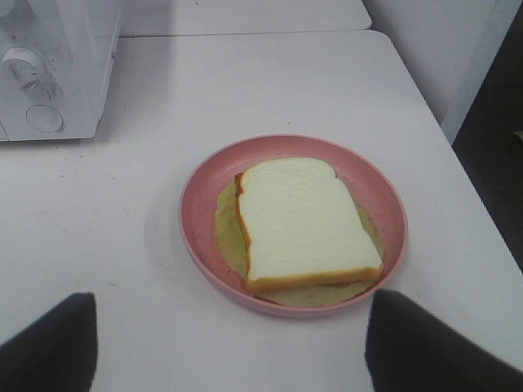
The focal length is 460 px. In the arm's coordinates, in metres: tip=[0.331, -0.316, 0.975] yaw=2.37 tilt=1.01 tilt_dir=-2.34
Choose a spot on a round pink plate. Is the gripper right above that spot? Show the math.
Round pink plate: at (197, 196)
Spot straight below the gripper: below the image
Error right in the image ≈ -0.026 m
Error up in the image ≈ 0.230 m
Image right, in the arm's axes = (cos(yaw), sin(yaw)) = (cos(2.37), sin(2.37)) = (-0.717, 0.697)
Image up, in the arm's axes = (-sin(yaw), cos(yaw)) = (-0.697, -0.717)
Move = error right × image right + error up × image up = -0.026 × (-0.717, 0.697) + 0.230 × (-0.697, -0.717) = (-0.142, -0.183) m
Target = tip + move = (0.331, -0.316) + (-0.142, -0.183) = (0.189, -0.499) m
Length of the move = √((-0.142)² + (-0.183)²) = 0.232 m
Lined up (within 0.02 m)? 0.232 ≥ 0.02, so no
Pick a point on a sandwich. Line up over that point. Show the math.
Sandwich: at (306, 225)
Spot straight below the gripper: below the image
Error right in the image ≈ 0.068 m
Error up in the image ≈ 0.171 m
Image right, in the arm's axes = (cos(yaw), sin(yaw)) = (cos(2.37), sin(2.37)) = (-0.717, 0.697)
Image up, in the arm's axes = (-sin(yaw), cos(yaw)) = (-0.697, -0.717)
Move = error right × image right + error up × image up = 0.068 × (-0.717, 0.697) + 0.171 × (-0.697, -0.717) = (-0.168, -0.075) m
Target = tip + move = (0.331, -0.316) + (-0.168, -0.075) = (0.163, -0.391) m
Length of the move = √((-0.168)² + (-0.075)²) = 0.184 m
Lined up already (within 0.02 m)? 0.184 ≥ 0.02, so no
